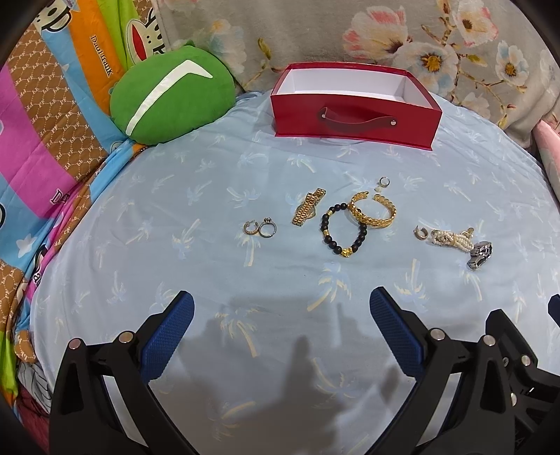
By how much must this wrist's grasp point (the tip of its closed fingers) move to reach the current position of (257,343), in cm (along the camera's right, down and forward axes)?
(-2.0, 6.6, 3.6)

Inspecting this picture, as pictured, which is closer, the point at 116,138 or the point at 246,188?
the point at 246,188

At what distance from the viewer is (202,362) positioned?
157 millimetres

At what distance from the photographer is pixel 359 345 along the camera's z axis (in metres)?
0.155

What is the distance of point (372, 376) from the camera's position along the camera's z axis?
0.443 ft

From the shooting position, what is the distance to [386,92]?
0.460 m

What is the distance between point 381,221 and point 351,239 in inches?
1.66

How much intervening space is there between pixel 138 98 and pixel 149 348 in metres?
0.586

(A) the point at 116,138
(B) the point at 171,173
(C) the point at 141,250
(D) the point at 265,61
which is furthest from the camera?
(D) the point at 265,61

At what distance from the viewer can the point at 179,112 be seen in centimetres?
44.7

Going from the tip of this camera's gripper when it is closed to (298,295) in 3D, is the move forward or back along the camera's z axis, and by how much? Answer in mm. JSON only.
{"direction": "forward", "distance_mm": 63}

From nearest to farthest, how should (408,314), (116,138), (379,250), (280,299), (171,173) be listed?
1. (408,314)
2. (280,299)
3. (379,250)
4. (171,173)
5. (116,138)

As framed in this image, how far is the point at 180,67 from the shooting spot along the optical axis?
1.361 ft

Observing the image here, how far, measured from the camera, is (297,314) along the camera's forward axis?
0.182 metres

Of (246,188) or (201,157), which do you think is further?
(201,157)

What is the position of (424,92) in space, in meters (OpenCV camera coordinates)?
(0.317, -0.297, 0.326)

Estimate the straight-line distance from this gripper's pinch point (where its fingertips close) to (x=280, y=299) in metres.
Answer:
0.070

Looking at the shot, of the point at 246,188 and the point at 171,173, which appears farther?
the point at 171,173

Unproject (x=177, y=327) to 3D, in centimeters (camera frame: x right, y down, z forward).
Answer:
(-4.9, 4.7, 8.6)

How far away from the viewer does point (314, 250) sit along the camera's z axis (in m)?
0.224

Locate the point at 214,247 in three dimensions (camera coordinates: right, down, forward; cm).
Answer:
(-7.5, 2.4, 23.9)

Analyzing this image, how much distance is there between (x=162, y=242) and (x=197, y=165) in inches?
6.94

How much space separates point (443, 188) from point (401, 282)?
0.650 feet

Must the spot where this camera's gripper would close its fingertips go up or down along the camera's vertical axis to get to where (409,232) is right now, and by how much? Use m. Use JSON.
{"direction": "up", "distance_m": 0.029}

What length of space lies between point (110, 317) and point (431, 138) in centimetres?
59.5

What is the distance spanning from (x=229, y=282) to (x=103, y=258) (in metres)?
0.223

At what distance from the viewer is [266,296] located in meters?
0.196
